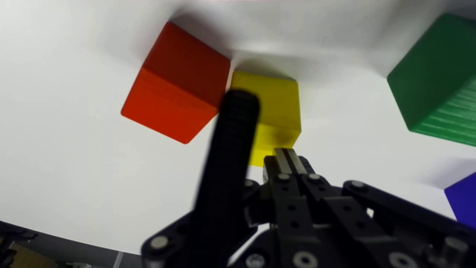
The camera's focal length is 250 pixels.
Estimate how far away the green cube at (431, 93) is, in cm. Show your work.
Actual size ≈ 6.5 cm
Edges: (431, 26), (431, 136)
Size in pixels = 136 - 26 = 110 px
Depth = focal length * actual size / size in pixels = 250 * 6.5 / 110 = 14.8 cm
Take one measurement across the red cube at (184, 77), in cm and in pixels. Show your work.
Actual size ≈ 6.8 cm
Edges: (159, 132), (201, 42)
Size in pixels = sqrt((201 - 159)^2 + (132 - 42)^2) = 99 px
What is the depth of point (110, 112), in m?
0.249
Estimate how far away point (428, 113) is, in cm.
13.7
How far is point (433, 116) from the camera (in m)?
0.137
